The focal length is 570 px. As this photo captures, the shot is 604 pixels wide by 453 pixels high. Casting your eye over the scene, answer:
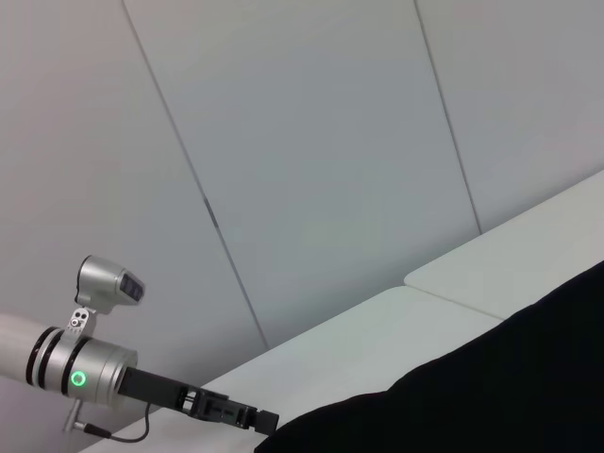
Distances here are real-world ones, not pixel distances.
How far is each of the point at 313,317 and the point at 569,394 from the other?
0.432 meters

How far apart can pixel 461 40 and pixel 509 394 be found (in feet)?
1.797

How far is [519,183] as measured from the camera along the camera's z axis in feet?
3.060

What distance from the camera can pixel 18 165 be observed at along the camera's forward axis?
69.9cm

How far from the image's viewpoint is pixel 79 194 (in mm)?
728

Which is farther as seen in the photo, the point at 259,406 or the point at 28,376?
the point at 259,406

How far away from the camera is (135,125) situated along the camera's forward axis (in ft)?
2.403

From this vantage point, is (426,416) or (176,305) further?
(176,305)

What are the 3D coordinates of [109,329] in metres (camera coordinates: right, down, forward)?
(-0.266, 0.136, 0.772)

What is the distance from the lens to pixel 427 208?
2.911ft

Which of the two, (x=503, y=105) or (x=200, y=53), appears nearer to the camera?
(x=200, y=53)

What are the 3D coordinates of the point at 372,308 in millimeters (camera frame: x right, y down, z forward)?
(90, 111, 794)

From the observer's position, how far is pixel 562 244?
0.766 meters

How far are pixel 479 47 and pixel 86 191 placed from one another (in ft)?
1.962

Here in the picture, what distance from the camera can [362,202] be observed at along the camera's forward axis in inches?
33.52

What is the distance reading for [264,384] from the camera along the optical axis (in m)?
0.699

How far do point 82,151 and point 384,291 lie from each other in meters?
0.476

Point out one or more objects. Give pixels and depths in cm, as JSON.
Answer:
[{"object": "shirt", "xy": [490, 396], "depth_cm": 51.6}]
